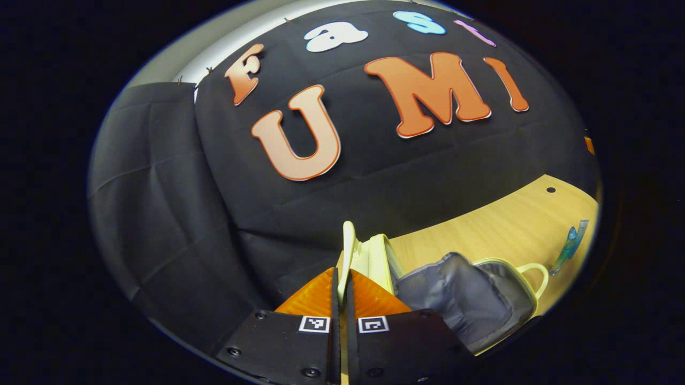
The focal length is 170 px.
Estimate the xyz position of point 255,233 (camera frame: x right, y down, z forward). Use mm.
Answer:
(-410, 201, 716)

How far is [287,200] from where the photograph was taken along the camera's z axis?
0.664 metres

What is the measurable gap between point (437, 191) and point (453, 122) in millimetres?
306

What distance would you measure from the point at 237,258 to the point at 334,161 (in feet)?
2.140

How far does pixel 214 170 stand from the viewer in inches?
24.49

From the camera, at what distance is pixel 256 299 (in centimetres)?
61.3

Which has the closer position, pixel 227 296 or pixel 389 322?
pixel 389 322

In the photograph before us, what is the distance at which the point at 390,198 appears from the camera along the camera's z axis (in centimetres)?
62.3

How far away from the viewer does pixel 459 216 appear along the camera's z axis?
61.6 centimetres

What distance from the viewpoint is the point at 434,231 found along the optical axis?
644 millimetres

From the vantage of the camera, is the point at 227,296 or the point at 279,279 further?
the point at 279,279

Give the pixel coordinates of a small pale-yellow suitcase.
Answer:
(374, 254)

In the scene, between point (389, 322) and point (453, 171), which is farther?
point (453, 171)

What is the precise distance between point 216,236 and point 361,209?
2.095 ft

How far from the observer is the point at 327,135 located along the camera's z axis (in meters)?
0.544

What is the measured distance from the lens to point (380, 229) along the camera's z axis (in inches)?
27.24

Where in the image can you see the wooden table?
(498,224)

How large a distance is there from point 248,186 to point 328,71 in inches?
23.90

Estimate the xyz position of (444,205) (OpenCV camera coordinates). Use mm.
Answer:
(415, 45, 604)
